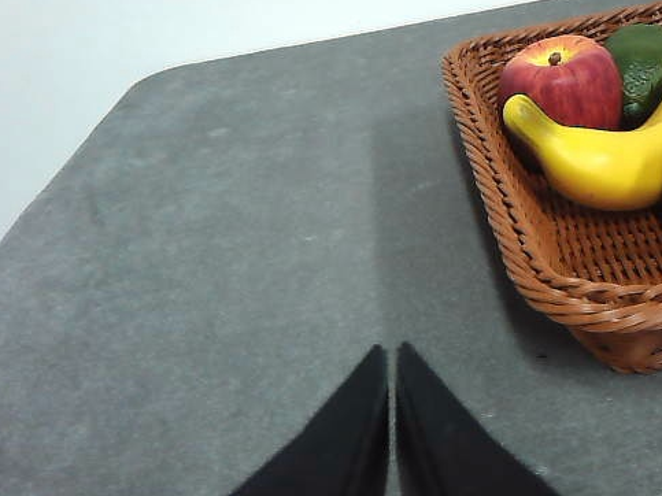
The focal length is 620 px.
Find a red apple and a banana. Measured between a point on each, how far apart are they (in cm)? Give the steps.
Red apple: pixel (566, 71), depth: about 33.1 cm
Banana: pixel (606, 170), depth: about 29.4 cm
Offset in the image plane: about 5.6 cm
Depth offset = 33.1 - 29.4 = 3.7 cm
Straight-line distance = sqrt(offset in the image plane^2 + depth offset^2) = sqrt(5.6^2 + 3.7^2) = 6.7 cm
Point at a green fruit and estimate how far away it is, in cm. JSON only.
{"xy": [646, 51], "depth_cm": 37.1}
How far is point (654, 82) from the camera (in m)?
0.362
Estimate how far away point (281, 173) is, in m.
0.451
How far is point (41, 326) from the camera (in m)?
0.342
